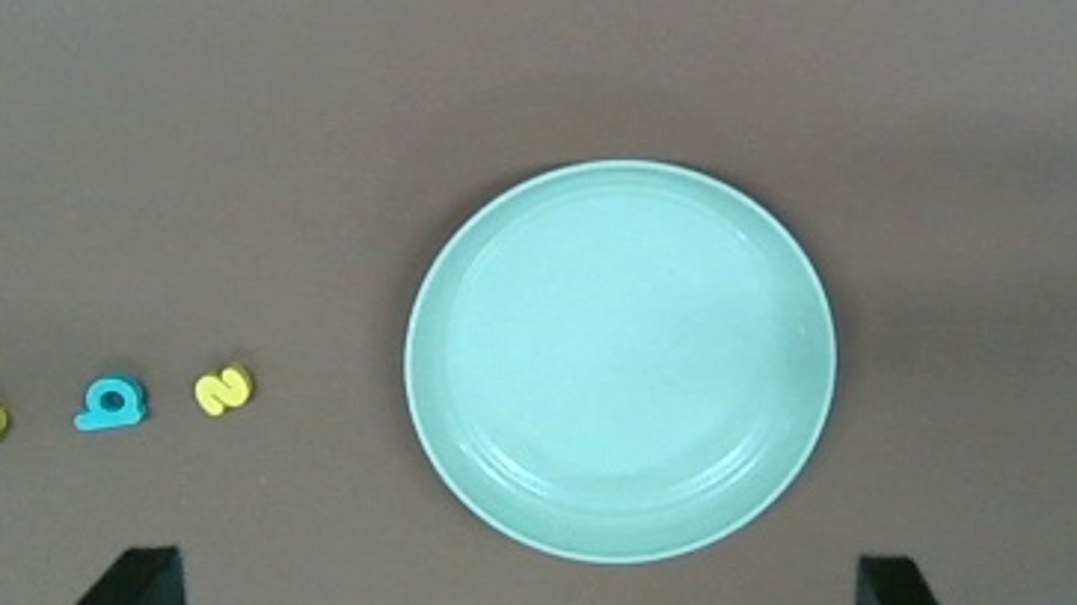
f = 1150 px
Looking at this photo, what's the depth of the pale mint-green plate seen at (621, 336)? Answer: ~54.9 cm
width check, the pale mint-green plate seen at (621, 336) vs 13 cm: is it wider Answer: yes
